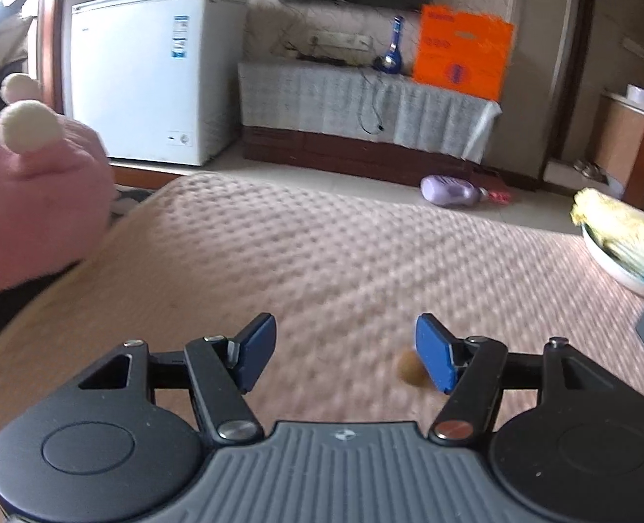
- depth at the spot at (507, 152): 1865 millimeters
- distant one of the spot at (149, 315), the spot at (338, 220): the spot at (338, 220)
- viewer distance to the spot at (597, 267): 382 millimeters
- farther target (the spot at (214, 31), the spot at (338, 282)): the spot at (214, 31)
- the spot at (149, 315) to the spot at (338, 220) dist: 238 millimeters
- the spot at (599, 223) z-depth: 393 millimeters
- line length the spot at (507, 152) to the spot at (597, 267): 1768 millimeters
